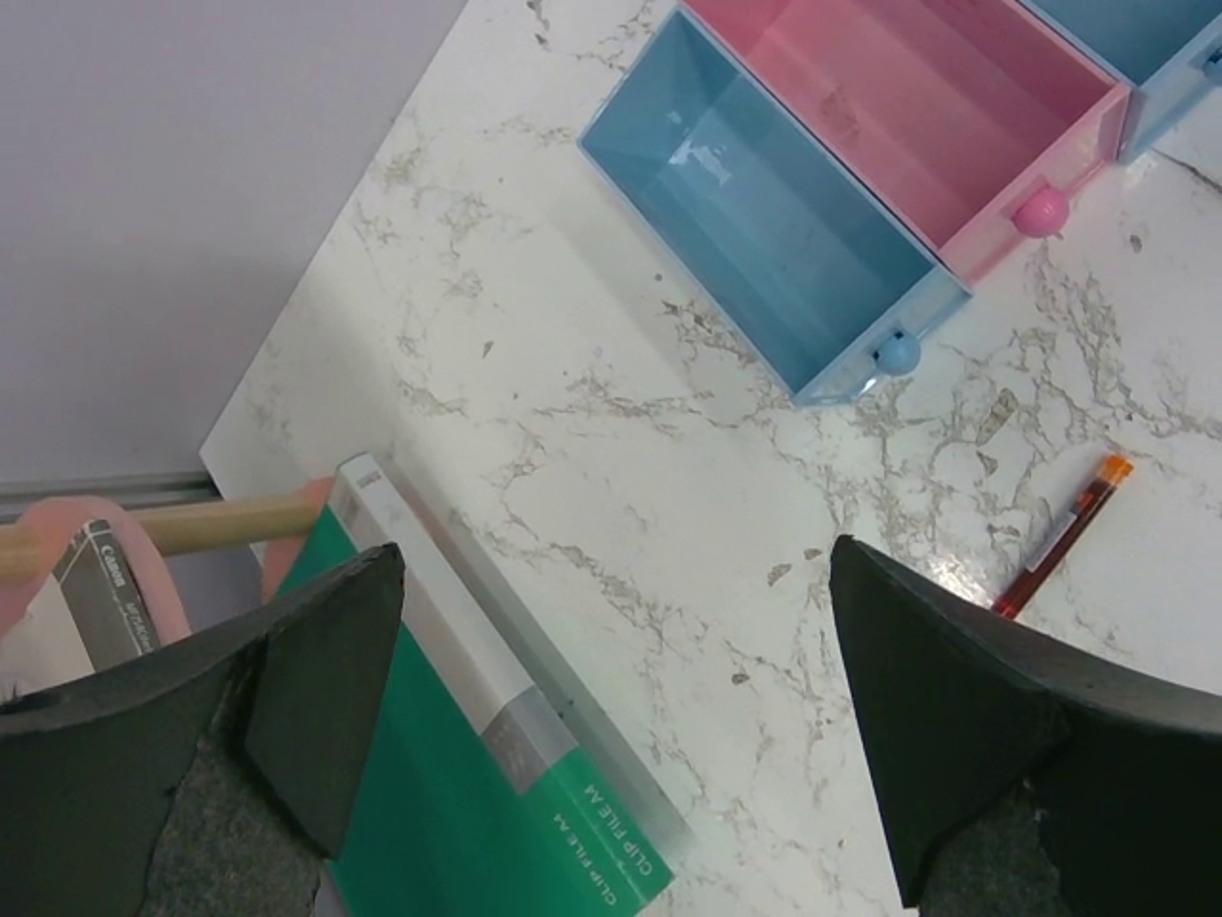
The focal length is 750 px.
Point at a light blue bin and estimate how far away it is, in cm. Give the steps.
Pixel: (804, 258)
Edges: (621, 84), (905, 369)
Size in pixels = √((905 - 621)² + (369 - 84)²) = 402 px
Actual size ≈ 18.1 cm
Depth = focal length × actual size / size in pixels = 750 × 18.1 / 402 = 33.8 cm
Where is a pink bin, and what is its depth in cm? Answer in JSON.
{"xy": [969, 115], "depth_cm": 32.5}
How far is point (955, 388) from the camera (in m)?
0.337
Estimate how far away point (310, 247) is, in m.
0.549
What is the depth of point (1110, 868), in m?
0.066
